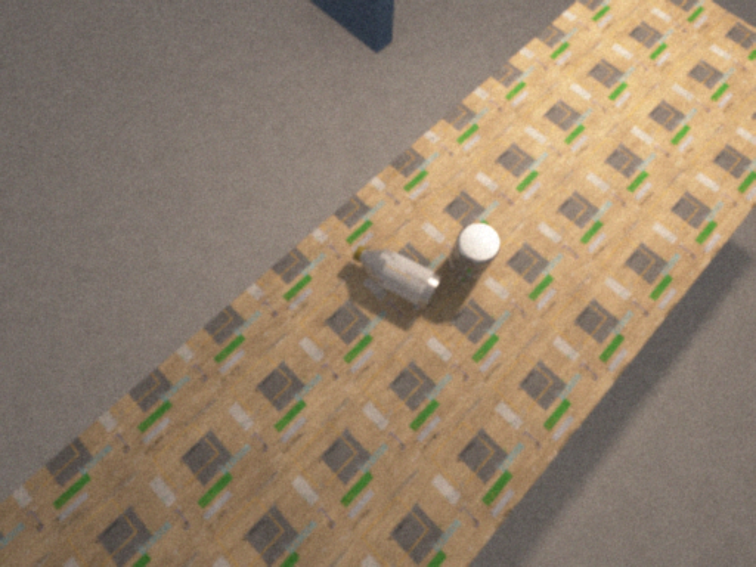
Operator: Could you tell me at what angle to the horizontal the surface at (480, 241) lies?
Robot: 0 degrees
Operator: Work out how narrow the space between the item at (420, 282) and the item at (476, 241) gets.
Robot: 1.2 inches
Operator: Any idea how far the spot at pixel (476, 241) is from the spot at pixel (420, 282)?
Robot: 4.7 inches
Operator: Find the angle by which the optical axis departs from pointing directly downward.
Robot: 18 degrees
